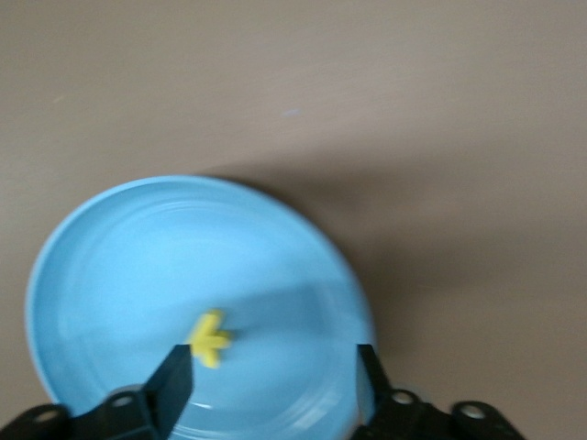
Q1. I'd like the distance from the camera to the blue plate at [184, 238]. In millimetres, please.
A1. 208 millimetres

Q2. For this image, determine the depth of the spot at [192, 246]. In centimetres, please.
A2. 20.9 centimetres

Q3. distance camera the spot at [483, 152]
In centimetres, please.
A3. 19.2 centimetres

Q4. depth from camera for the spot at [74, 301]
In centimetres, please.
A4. 21.6 centimetres

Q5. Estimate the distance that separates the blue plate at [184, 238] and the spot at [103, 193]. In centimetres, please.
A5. 4.9 centimetres

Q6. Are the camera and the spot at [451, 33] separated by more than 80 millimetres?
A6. yes

